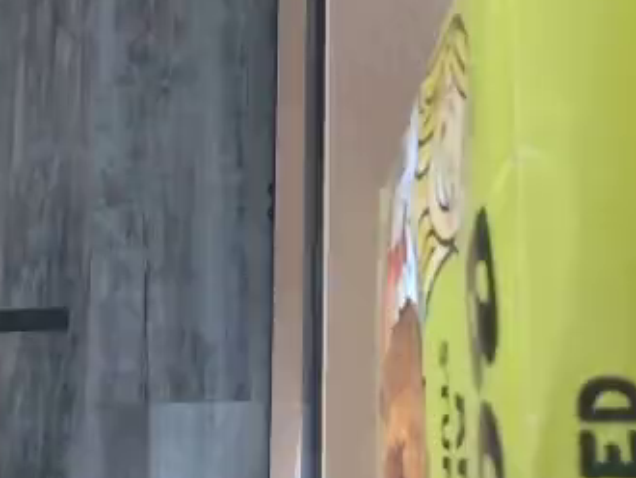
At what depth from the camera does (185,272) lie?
39.78 inches

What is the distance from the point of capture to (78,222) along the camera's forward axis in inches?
39.95

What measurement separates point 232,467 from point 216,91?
333 millimetres

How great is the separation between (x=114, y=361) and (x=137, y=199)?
143 mm

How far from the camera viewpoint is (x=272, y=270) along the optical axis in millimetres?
1016

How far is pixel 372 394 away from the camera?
0.269 meters

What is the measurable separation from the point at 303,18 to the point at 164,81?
15.0 cm

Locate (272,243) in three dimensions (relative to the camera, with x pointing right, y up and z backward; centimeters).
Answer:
(-4.0, -0.4, -102.1)

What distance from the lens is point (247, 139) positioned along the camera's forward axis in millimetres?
1042

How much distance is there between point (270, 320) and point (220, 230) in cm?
9.2

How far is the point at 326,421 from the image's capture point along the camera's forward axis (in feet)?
0.883

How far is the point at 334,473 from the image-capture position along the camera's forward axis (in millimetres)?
266

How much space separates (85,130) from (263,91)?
161 mm

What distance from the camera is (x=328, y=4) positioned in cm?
29.2

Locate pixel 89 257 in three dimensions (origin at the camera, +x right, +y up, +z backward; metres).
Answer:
(-0.197, -0.016, -1.008)

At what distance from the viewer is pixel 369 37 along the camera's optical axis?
11.49 inches

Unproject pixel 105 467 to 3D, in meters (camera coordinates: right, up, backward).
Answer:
(-0.175, -0.187, -0.967)

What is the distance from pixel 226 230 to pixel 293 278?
4.44 inches
